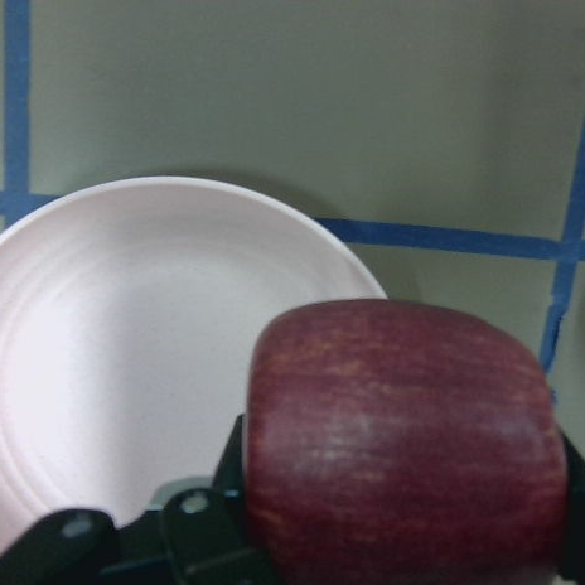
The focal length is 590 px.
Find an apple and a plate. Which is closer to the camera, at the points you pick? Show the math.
Apple: at (405, 459), depth ≈ 10.8 cm
Plate: at (96, 334), depth ≈ 25.4 cm
Compare the depths: 10.8 < 25.4
Closer to the camera: apple
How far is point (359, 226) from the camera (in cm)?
25.9
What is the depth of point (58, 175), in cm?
24.2
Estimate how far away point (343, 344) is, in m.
0.120
